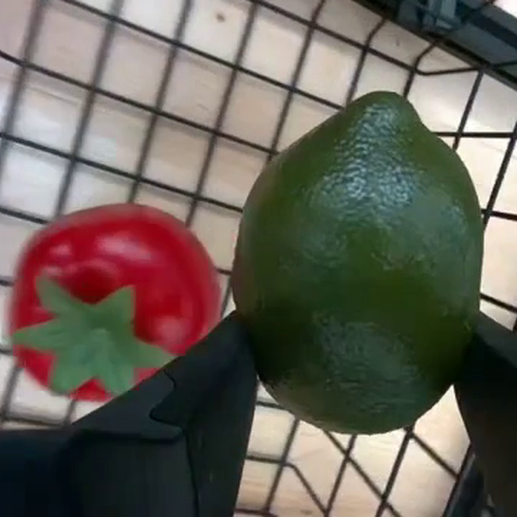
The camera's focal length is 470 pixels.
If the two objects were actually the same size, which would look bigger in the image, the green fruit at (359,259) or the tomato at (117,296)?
the green fruit
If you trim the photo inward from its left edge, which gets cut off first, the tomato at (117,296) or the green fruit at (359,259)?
the tomato
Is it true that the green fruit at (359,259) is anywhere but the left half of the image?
yes
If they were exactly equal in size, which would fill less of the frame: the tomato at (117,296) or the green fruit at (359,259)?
the tomato
